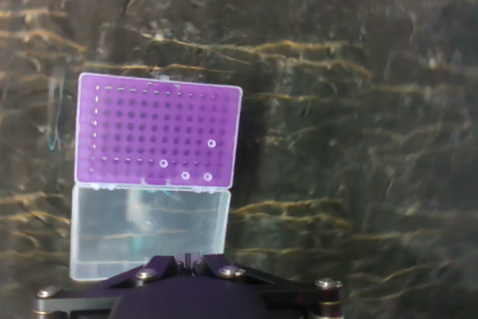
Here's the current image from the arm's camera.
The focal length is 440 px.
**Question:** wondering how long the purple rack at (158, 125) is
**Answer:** about 12.1 cm

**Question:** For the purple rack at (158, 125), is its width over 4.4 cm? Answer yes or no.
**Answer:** yes

